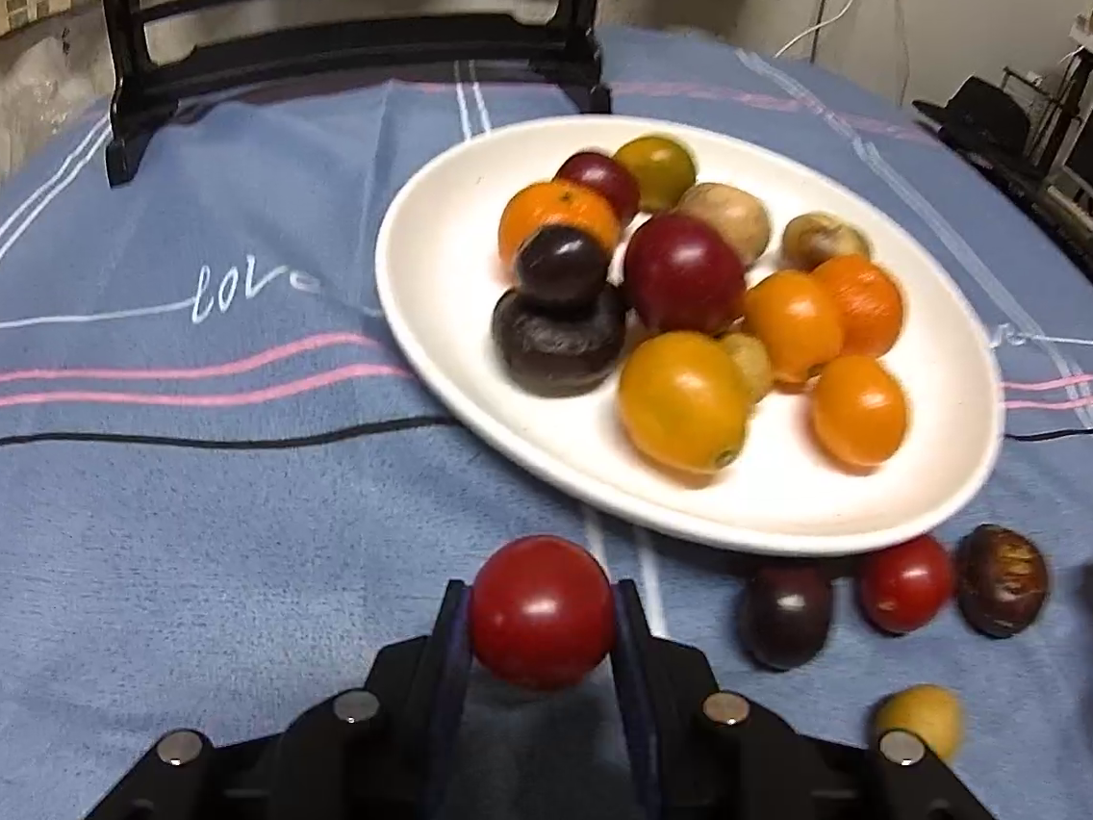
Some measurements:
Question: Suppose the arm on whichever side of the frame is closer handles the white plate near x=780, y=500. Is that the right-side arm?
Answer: Yes.

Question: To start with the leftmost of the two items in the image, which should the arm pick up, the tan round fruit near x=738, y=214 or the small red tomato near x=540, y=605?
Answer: The small red tomato.

